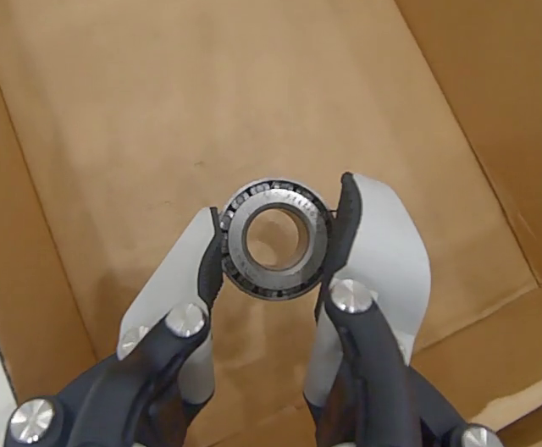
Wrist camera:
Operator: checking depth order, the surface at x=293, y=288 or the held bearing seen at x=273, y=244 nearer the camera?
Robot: the surface at x=293, y=288
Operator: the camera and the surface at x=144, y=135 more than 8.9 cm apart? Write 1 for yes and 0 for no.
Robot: 1
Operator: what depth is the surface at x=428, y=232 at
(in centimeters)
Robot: 18.6 cm
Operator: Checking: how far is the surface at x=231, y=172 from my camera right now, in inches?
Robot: 7.3 in
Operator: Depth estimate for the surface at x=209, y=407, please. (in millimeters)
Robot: 174 mm
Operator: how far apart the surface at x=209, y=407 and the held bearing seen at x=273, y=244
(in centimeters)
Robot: 7.5 cm
